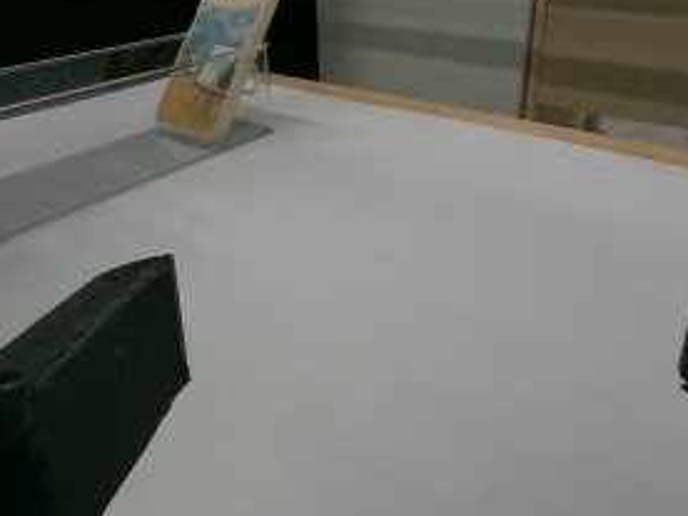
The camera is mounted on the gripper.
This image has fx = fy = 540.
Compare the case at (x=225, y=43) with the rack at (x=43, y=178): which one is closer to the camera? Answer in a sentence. Out of the case at (x=225, y=43) and the rack at (x=43, y=178), closest to the camera is the rack.
